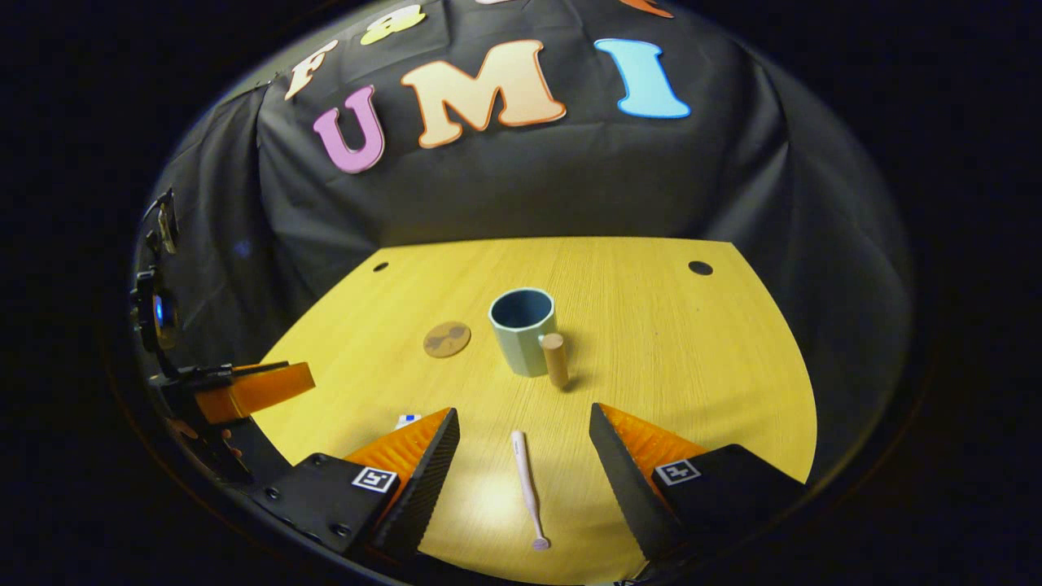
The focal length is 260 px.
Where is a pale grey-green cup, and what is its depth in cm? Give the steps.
Pixel: (522, 330)
Edge pixels: (495, 333), (553, 331)
Apparent span = sqrt((553 - 495)^2 + (333 - 331)^2) = 58 px
Real span ≈ 6.1 cm
Depth = focal length * real span / apparent span = 260 * 6.1 / 58 = 27.3 cm
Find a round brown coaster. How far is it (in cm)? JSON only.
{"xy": [447, 338], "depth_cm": 39.6}
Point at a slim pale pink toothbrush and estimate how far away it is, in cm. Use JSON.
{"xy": [528, 488], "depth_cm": 18.9}
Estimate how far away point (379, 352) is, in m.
0.398
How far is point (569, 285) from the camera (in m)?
0.459
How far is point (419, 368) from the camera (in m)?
0.357
